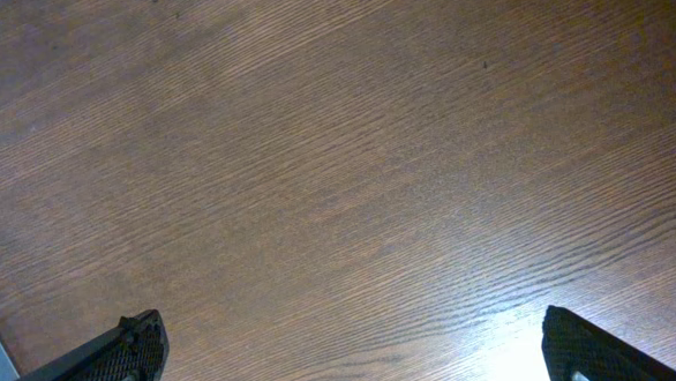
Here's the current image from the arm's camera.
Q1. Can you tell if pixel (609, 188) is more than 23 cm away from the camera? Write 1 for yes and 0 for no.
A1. 1

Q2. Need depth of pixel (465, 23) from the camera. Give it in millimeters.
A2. 309 mm

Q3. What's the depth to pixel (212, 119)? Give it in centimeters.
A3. 31.9 cm

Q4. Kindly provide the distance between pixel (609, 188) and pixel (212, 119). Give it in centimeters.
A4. 33.6 cm

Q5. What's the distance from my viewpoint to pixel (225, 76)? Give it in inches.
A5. 12.6 in

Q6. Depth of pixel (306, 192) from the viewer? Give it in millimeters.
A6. 314 mm

